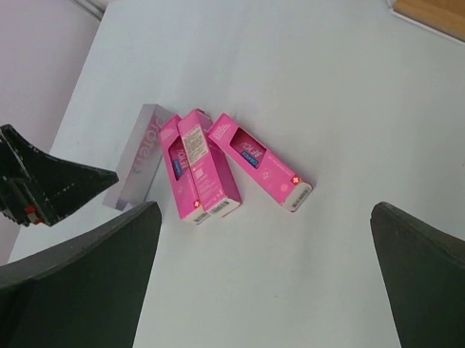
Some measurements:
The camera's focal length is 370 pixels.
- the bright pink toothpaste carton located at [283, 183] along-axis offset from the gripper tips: 15.7 cm.
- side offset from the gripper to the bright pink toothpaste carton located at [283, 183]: Right 1.9 cm.
